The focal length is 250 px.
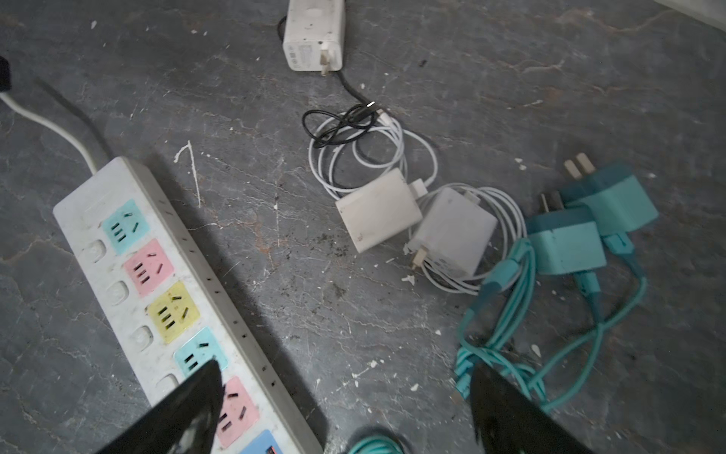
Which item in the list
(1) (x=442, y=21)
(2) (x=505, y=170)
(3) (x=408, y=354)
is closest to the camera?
(3) (x=408, y=354)

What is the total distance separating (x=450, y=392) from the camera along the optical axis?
20.4 cm

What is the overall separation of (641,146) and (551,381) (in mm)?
209

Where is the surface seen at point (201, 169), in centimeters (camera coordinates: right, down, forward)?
(-14.7, -5.5, 25.7)

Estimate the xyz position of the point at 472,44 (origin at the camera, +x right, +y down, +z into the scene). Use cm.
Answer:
(12.7, -17.3, 25.7)

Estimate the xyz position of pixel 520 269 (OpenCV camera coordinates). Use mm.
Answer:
(143, 33, 210)

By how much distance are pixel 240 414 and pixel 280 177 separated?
0.185 metres

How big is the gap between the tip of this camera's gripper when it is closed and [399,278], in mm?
137

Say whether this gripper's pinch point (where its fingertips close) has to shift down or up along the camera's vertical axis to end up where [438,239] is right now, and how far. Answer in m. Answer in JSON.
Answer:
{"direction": "up", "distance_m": 0.042}

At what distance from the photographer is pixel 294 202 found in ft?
0.797

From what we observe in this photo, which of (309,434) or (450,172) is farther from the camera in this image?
(450,172)

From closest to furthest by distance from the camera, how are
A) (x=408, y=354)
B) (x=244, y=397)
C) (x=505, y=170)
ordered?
(x=244, y=397)
(x=408, y=354)
(x=505, y=170)

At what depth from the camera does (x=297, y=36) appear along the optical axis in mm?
235

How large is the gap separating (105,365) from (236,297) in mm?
132

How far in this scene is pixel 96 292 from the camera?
0.693 feet

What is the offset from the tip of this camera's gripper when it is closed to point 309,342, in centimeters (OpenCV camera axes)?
(-3.1, 4.3, 12.5)

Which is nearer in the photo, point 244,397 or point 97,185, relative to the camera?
point 244,397

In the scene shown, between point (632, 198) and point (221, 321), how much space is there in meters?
0.315

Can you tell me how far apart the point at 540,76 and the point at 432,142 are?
0.399ft

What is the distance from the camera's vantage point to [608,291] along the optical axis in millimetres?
209

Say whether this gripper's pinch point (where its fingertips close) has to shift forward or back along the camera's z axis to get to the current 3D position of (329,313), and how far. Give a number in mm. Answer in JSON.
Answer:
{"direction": "forward", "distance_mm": 128}

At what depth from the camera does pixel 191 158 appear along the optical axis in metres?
0.260

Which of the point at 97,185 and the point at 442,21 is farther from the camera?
the point at 442,21

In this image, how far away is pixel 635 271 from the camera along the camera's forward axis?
0.198 m

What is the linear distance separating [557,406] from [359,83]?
1.033 feet

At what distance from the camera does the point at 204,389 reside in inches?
3.36

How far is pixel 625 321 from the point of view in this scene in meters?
0.204
